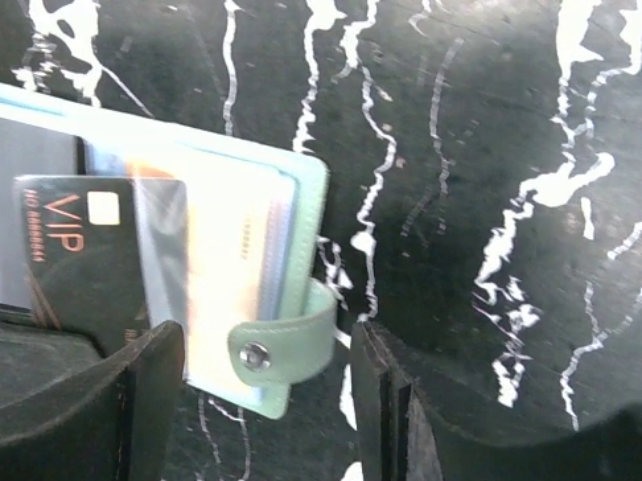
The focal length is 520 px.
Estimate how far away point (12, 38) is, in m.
0.188
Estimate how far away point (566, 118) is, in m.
0.133
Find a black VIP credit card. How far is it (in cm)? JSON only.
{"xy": [79, 226], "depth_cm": 17.3}
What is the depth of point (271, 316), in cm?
18.0
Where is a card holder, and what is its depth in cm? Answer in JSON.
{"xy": [274, 352], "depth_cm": 16.4}
